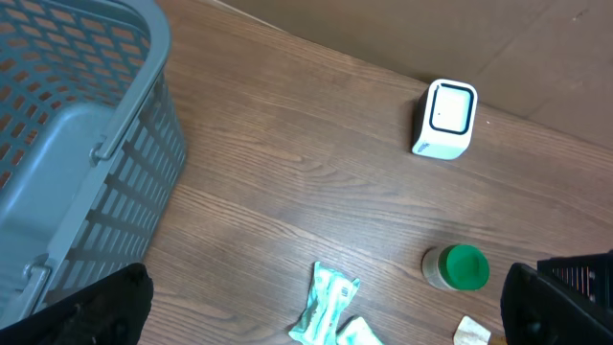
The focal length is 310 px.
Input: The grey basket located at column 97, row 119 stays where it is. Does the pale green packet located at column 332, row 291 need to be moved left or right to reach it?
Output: left
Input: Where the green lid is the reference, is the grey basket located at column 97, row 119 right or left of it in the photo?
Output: left
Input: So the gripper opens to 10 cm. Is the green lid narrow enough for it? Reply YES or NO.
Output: YES
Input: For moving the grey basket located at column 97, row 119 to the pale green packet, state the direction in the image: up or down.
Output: down
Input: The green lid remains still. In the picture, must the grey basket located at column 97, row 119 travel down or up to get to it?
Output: down
